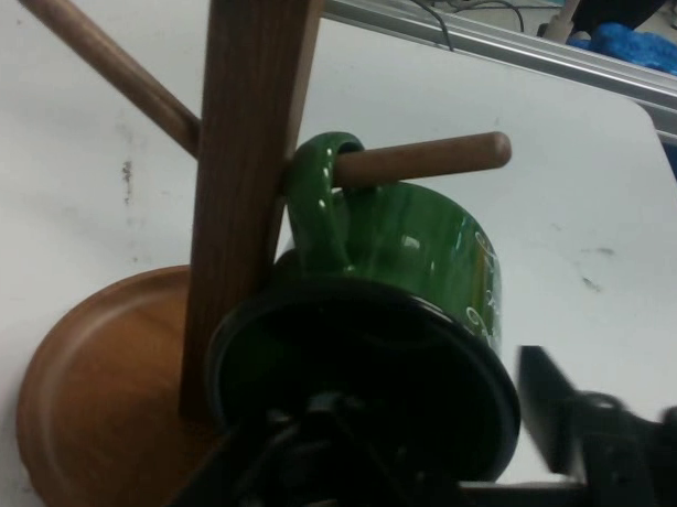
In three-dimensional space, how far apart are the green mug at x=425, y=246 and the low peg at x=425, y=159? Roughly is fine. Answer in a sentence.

The actual distance between the green mug at x=425, y=246 and the low peg at x=425, y=159 is close to 3cm.

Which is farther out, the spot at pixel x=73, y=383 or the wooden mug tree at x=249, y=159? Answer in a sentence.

Of the two, the spot at pixel x=73, y=383 and the wooden mug tree at x=249, y=159, the farther is the spot at pixel x=73, y=383.

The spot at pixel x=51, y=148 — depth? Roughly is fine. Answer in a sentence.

The z-distance from the camera to the spot at pixel x=51, y=148 is 40cm.

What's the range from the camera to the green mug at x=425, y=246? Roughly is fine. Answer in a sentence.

In this image, the depth of the green mug at x=425, y=246 is roughly 20cm.

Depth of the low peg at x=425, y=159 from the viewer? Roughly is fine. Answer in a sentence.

The photo places the low peg at x=425, y=159 at a depth of 17cm.

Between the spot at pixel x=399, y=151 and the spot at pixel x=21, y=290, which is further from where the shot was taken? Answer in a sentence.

Of the spot at pixel x=21, y=290 and the spot at pixel x=399, y=151, the more remote from the camera is the spot at pixel x=21, y=290.

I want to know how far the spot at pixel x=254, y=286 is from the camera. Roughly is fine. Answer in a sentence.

In camera coordinates, the spot at pixel x=254, y=286 has a depth of 21cm.

